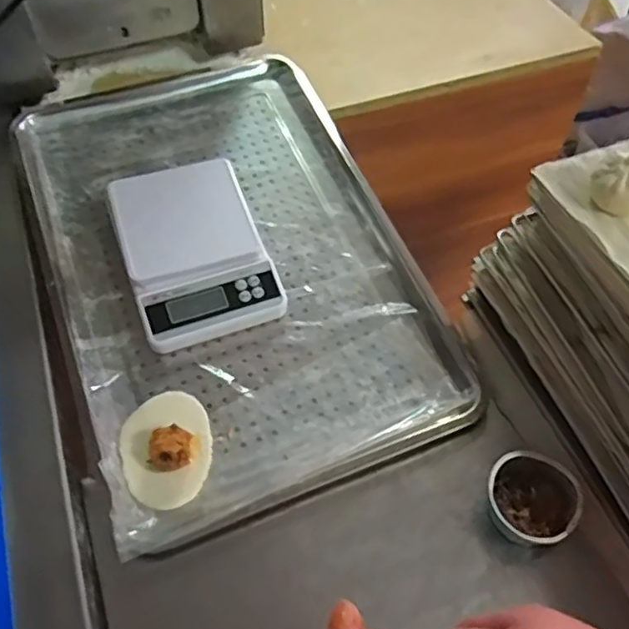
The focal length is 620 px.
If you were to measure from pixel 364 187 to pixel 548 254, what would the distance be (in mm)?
254

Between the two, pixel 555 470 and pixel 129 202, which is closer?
pixel 555 470

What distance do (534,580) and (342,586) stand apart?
17.3 centimetres

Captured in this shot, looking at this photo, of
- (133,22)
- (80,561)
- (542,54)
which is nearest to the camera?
(80,561)

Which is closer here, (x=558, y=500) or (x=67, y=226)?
(x=558, y=500)

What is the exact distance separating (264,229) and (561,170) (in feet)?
1.131

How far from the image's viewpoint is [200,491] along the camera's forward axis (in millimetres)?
584

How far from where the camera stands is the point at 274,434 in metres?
0.626

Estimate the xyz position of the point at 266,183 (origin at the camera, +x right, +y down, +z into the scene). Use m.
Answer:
(-0.062, -0.169, 0.803)

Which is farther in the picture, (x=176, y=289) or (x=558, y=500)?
(x=176, y=289)

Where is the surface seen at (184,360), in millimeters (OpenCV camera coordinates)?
(-139, 49, 665)

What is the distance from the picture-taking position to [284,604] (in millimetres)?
533

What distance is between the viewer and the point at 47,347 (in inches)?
25.40

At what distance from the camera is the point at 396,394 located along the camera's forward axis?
2.145 ft

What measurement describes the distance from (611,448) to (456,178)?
666 millimetres

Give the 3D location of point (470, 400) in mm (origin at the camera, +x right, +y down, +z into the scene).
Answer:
(159, 87, 636)

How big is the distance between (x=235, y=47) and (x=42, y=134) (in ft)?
1.004

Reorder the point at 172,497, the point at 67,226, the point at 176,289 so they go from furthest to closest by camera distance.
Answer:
the point at 67,226 → the point at 176,289 → the point at 172,497

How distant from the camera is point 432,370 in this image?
2.196 feet

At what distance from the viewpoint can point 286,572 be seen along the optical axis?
0.548m

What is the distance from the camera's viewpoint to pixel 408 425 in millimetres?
622

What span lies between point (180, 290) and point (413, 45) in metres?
0.566

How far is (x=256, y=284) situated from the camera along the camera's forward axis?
685mm
